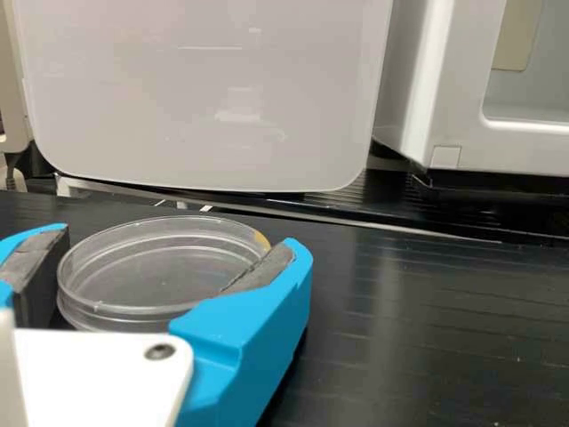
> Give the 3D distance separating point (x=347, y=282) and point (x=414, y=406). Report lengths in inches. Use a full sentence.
Point (x=414, y=406) lies at a distance from point (x=347, y=282) of about 2.8 in.
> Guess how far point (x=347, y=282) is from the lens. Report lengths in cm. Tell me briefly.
The distance between the lens and point (x=347, y=282) is 19.5 cm.
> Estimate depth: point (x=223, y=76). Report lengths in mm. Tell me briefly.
Point (x=223, y=76) sits 294 mm from the camera.
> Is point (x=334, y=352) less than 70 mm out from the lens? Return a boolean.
False
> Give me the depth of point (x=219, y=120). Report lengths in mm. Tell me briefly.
The depth of point (x=219, y=120) is 306 mm.
